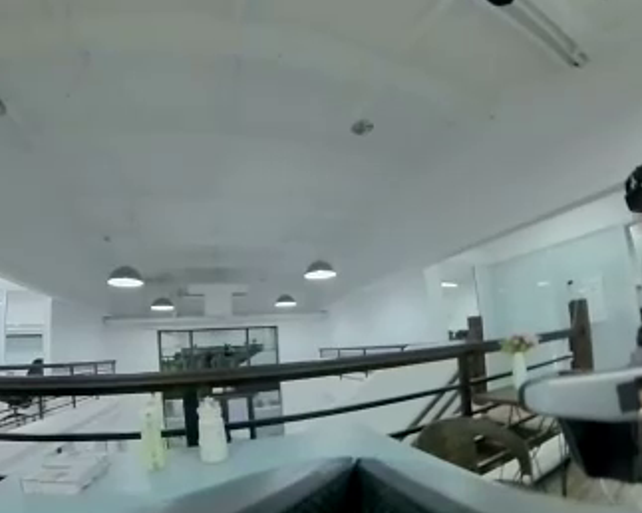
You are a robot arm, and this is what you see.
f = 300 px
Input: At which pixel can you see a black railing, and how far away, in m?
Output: x=104, y=384, 0.96 m
